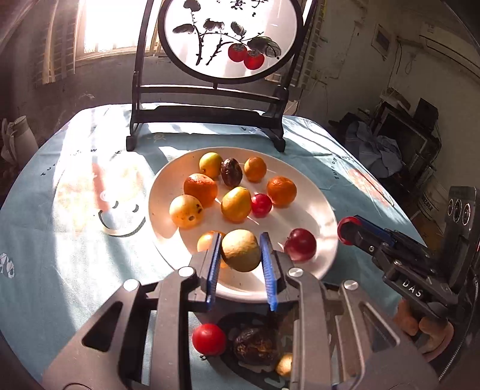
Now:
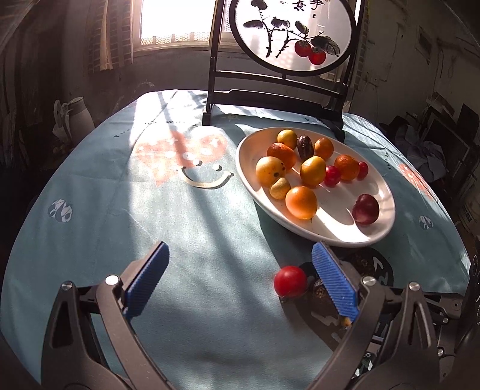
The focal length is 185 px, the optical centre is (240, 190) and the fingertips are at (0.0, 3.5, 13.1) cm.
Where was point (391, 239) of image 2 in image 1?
[338, 265]
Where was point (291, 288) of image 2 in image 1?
[209, 347]
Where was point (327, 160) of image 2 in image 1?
[260, 182]
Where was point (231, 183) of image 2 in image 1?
[146, 227]
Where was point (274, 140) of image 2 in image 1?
[195, 167]
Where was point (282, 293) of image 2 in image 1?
[201, 351]
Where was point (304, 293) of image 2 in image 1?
[224, 351]
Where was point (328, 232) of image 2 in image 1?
[254, 280]
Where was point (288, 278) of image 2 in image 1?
[205, 337]
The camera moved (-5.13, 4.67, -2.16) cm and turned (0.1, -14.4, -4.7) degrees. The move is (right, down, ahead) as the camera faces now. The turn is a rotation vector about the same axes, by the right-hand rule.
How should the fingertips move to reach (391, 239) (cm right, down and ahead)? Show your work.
In image 1: (338, 265)
Lens distortion: noticeable, but triangulation still works here
Corrected for the turn = (338, 265) rotated by (-0.1, 14.4, 4.7) degrees = (400, 291)
Disparity in y = 291 − 239 = 52 px
Pixels from centre = 291 − 190 = 101 px
Depth = (focal length × move down − pixels from centre × move ahead) ÷ disparity = (185 × 4.67 − 101 × (-2.16)) ÷ 52 = (863.95 − (-218.16)) ÷ 52 = 1082.11 ÷ 52 = 20.8 cm
Right of the camera ≈ 23.6 cm
Down from the camera ≈ 7.6 cm
Offset = (right, down, depth) − fingertips = (23.6, 7.6, 20.8) − (0.0, 3.5, 13.1) = (23.6, 4.1, 7.7) cm
Is that point where the fingertips would close? no
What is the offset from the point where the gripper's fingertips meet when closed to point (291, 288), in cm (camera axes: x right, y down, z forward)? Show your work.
In image 1: (209, 347)
Lens distortion: too large to triangulate
Estimated depth ≈ 13.3 cm
Right of the camera ≈ 4.3 cm
Down from the camera ≈ 8.1 cm
Offset = (right, down, depth) − fingertips = (4.3, 8.1, 13.3) − (0.0, 3.5, 13.1) = (4.3, 4.6, 0.2) cm
Is that point where the fingertips would close? no
